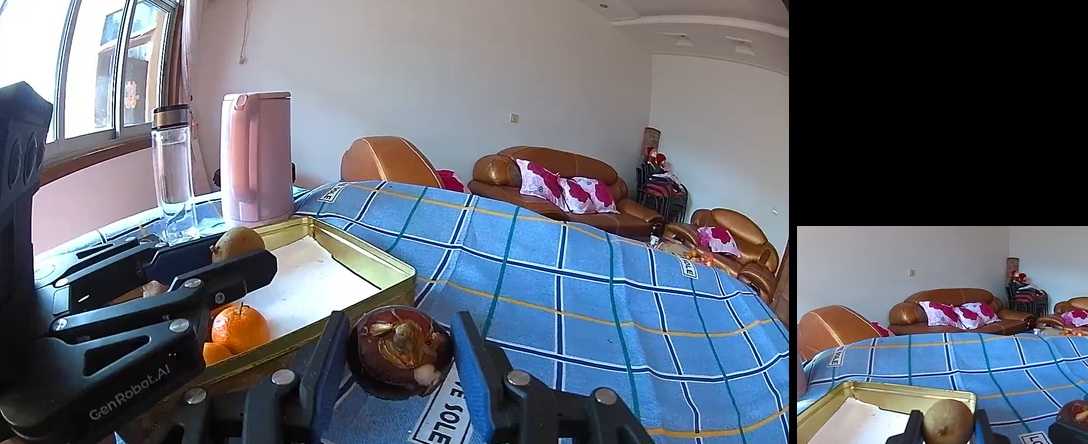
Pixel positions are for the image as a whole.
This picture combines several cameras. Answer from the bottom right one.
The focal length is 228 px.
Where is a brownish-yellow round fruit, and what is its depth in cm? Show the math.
Pixel: (948, 426)
Endpoints: (923, 424), (973, 429)
Span in pixels = √((973 − 923)² + (429 − 424)²) = 50 px
True span ≈ 2.4 cm
Depth = focal length × true span ÷ span in pixels = 228 × 2.4 ÷ 50 = 10.9 cm
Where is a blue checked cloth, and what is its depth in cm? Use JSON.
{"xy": [1028, 366], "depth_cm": 44.8}
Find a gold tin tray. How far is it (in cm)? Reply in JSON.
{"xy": [898, 390], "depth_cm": 30.2}
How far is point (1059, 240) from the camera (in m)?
3.56
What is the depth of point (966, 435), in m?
0.10
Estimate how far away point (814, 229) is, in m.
1.82
